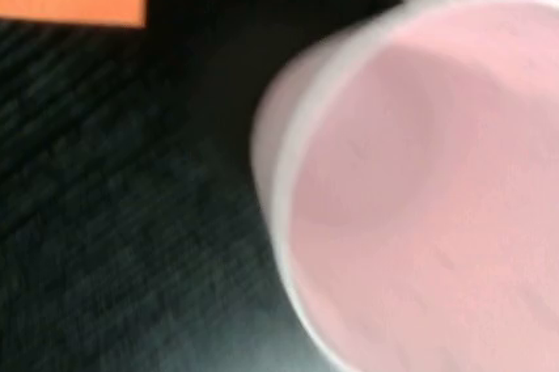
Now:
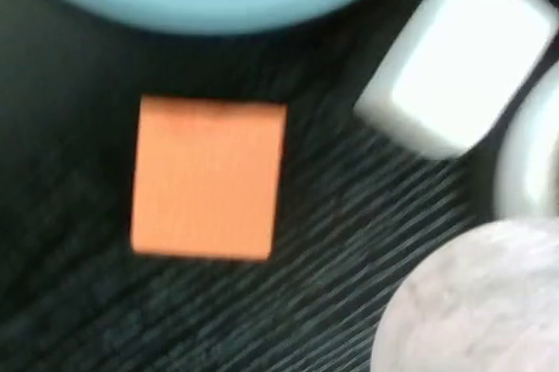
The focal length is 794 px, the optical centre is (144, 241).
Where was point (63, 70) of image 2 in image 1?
out of view
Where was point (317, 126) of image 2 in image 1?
out of view
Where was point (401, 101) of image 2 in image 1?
out of view
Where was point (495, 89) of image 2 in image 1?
out of view
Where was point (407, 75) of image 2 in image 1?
out of view
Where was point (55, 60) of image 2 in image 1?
out of view
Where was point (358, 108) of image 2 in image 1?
out of view
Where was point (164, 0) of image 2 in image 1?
out of view
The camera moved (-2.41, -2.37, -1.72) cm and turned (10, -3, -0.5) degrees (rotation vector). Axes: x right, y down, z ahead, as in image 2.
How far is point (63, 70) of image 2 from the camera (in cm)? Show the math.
Same point in image 1: out of view, so can't triangulate
Depth ≈ 26.2 cm
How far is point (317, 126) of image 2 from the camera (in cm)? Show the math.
Same point in image 1: out of view, so can't triangulate
Depth ≈ 26.3 cm
